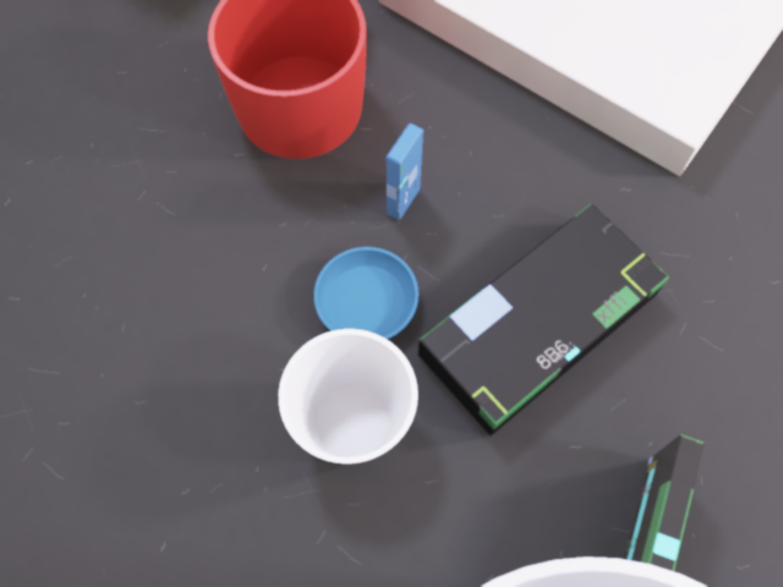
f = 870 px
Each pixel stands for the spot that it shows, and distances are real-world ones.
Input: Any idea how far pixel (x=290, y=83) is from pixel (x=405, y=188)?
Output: around 11 centimetres
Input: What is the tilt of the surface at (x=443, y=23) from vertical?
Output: around 0 deg
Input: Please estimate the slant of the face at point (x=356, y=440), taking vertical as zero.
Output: around 90 deg
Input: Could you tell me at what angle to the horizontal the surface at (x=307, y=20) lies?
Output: around 86 deg
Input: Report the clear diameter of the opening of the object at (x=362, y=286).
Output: around 5 centimetres
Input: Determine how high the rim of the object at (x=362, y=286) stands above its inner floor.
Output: around 1 centimetre
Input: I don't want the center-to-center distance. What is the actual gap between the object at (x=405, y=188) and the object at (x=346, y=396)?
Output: around 9 centimetres
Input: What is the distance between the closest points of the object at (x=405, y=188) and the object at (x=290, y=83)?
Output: around 4 centimetres
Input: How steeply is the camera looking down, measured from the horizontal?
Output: around 67 deg
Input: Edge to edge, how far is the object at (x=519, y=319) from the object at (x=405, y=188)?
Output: around 7 centimetres
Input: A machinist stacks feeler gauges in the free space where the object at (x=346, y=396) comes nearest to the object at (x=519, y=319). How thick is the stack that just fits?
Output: around 2 centimetres
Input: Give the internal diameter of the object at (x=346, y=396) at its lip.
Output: around 6 centimetres
